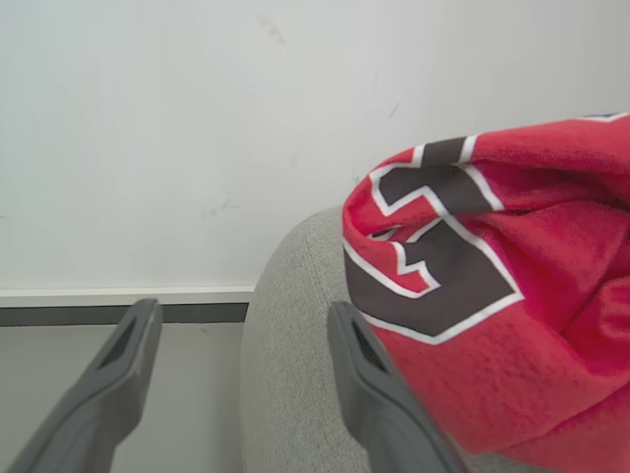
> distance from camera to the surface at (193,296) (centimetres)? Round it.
approximately 63 cm
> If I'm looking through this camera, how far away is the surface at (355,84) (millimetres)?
approximately 534 mm
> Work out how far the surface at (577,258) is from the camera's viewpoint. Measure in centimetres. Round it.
approximately 13 cm
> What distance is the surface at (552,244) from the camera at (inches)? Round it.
approximately 5 in
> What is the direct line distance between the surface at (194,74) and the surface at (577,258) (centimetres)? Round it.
approximately 46 cm
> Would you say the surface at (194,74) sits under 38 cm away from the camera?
nope
